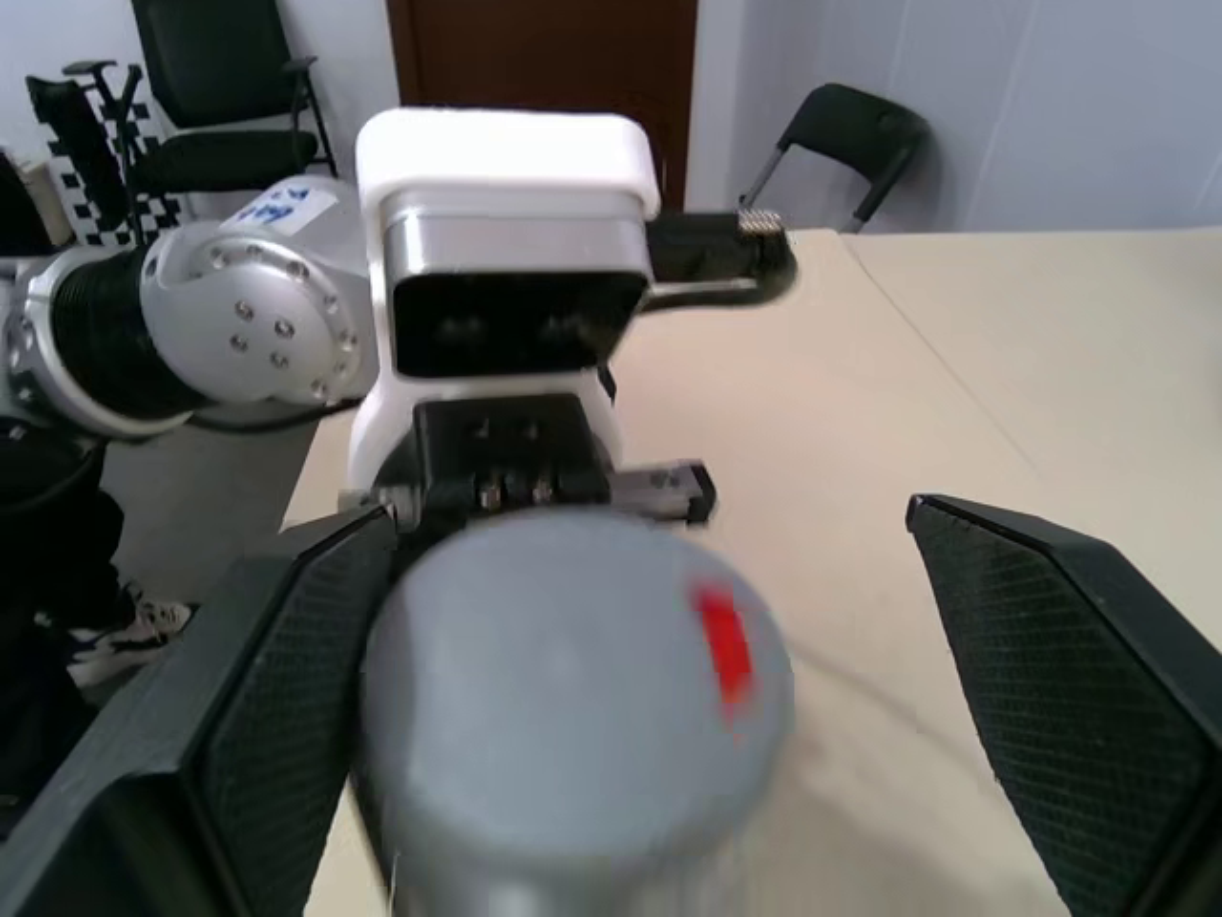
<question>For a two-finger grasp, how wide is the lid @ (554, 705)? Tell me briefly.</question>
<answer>In reality, the lid @ (554, 705) is 47 mm wide.</answer>
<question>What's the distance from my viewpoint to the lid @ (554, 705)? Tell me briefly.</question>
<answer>The z-distance from the camera to the lid @ (554, 705) is 75 mm.</answer>
